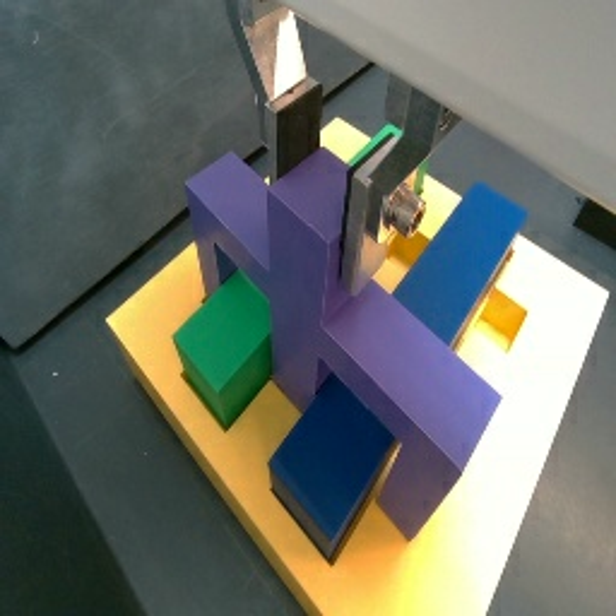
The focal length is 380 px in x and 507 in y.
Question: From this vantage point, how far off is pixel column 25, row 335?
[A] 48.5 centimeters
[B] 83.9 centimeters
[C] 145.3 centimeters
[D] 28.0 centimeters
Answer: [D] 28.0 centimeters

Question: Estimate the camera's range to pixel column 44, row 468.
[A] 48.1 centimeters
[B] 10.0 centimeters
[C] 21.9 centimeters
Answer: [C] 21.9 centimeters

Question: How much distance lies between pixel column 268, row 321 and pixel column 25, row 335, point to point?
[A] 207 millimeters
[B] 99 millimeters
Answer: [A] 207 millimeters

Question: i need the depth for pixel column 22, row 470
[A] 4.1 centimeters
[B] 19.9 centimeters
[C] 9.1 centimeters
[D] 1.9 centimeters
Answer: [B] 19.9 centimeters

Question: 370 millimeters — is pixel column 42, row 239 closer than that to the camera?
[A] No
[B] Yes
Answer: [B] Yes

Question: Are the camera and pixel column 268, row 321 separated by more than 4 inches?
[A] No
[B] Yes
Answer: [B] Yes

